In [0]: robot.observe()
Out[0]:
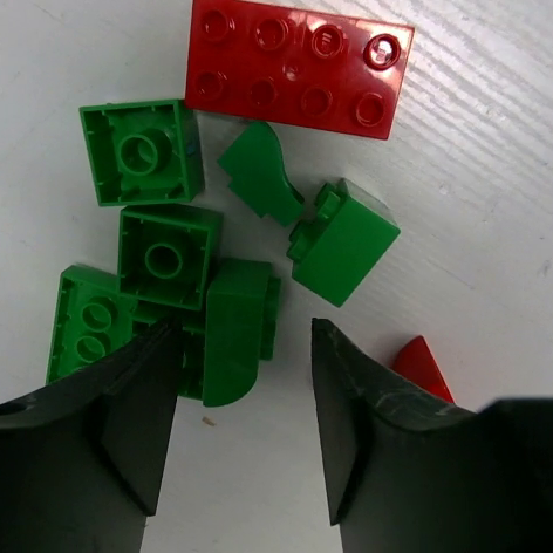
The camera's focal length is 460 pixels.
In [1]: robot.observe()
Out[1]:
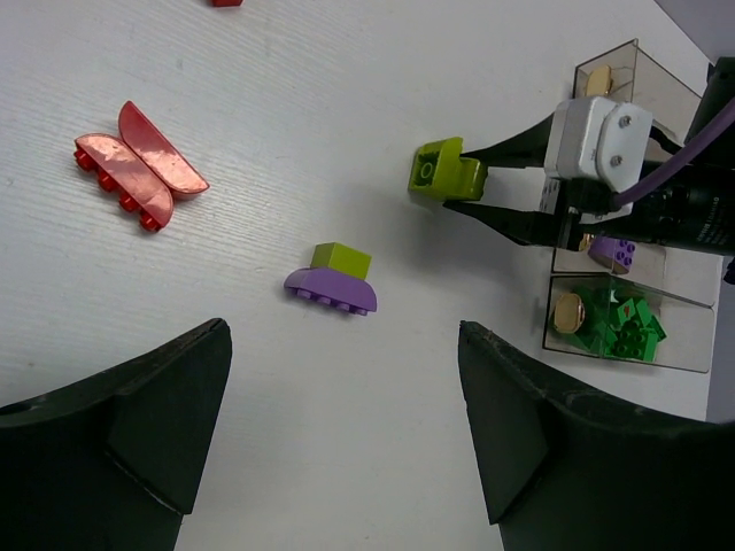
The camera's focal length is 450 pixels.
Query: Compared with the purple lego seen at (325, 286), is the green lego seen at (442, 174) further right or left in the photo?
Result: right
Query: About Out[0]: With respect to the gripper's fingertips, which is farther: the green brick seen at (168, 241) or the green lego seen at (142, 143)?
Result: green lego
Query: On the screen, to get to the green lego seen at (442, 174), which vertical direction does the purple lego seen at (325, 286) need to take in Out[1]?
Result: up
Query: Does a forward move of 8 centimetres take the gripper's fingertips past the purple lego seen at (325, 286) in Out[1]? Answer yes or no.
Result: no
